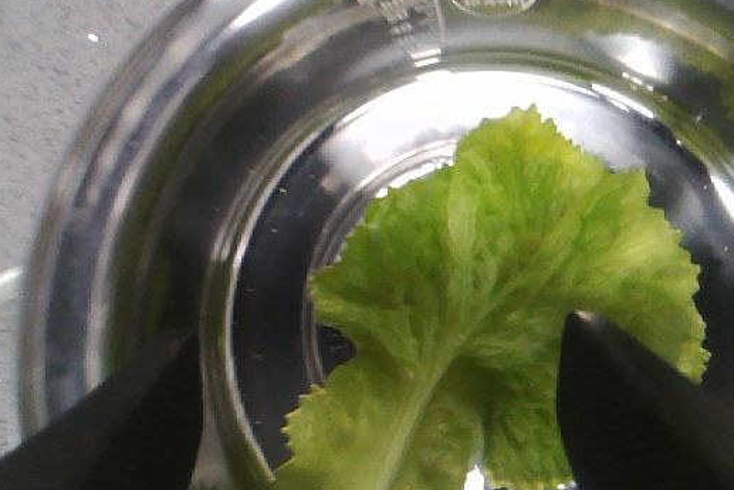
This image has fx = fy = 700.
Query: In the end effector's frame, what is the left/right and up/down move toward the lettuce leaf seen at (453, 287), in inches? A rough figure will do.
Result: Move 1 in to the right and 2 in down.
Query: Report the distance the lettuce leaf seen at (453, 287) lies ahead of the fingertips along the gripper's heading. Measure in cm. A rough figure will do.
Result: Roughly 11 cm ahead of the tips.
